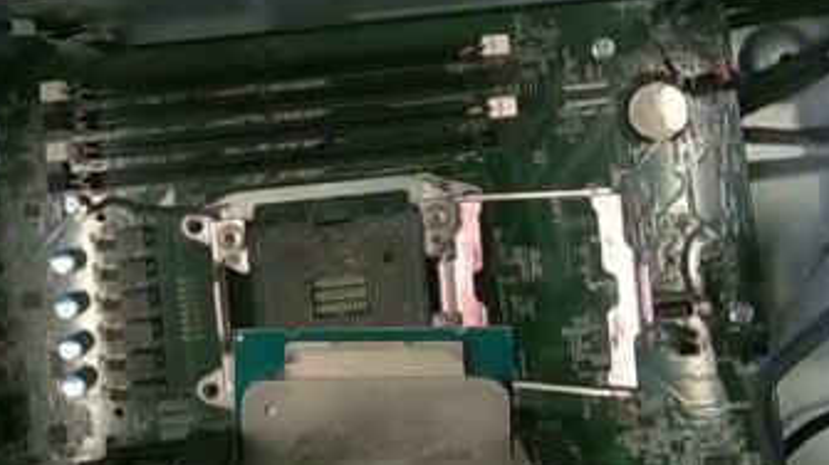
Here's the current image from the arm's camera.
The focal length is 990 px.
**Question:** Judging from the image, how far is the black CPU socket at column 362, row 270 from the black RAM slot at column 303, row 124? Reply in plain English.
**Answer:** A straight line from the black CPU socket at column 362, row 270 to the black RAM slot at column 303, row 124 would be 2.1 in long.

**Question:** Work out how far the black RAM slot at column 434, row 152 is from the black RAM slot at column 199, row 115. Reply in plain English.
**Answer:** Between the black RAM slot at column 434, row 152 and the black RAM slot at column 199, row 115, the distance is 3.2 in.

